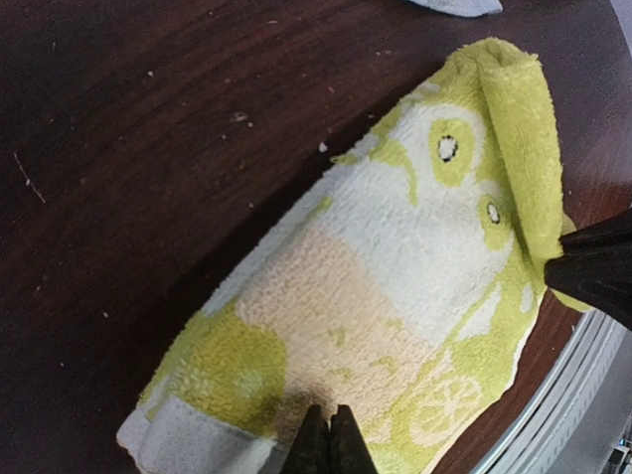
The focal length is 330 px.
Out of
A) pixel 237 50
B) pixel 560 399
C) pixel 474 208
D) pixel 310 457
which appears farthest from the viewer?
pixel 560 399

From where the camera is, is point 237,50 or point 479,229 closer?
point 237,50

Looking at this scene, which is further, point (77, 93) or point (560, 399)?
point (560, 399)

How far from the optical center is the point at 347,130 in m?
0.106

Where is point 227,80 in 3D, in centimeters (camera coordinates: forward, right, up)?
(9.0, -2.6, 4.6)

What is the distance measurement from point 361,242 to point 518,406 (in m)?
0.175

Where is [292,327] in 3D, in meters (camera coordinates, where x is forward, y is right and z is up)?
(0.083, -0.006, -0.023)

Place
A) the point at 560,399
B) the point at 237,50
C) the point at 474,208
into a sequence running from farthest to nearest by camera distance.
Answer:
the point at 560,399 → the point at 474,208 → the point at 237,50

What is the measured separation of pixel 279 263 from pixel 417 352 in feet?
0.190

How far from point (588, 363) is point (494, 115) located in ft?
0.861

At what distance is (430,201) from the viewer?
0.101 m

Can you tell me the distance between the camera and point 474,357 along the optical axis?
0.115m

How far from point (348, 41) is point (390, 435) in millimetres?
141

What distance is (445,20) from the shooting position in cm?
12.3

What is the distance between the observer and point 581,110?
0.184 m

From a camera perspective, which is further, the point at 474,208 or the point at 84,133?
the point at 474,208

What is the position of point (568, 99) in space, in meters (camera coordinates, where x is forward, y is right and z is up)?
(0.174, 0.176, 0.098)

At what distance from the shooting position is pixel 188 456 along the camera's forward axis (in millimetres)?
68

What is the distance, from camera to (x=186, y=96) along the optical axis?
0.085 m

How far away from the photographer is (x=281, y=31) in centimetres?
9.5

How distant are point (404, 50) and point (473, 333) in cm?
11.3

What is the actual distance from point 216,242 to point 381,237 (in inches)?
1.83

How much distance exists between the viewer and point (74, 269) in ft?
0.247
